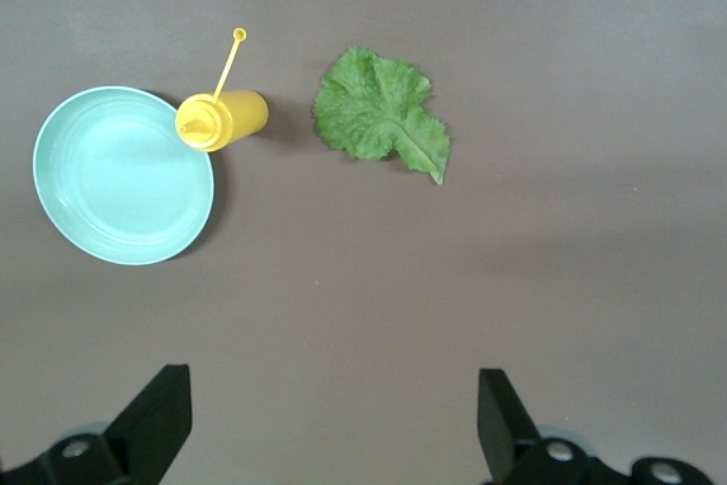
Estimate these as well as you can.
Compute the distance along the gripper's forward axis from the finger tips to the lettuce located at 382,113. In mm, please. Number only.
380
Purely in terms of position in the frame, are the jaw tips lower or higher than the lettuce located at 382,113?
lower
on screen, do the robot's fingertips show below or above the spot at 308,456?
above
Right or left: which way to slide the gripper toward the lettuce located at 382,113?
right
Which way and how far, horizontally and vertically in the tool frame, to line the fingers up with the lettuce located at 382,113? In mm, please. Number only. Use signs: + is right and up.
27, 109
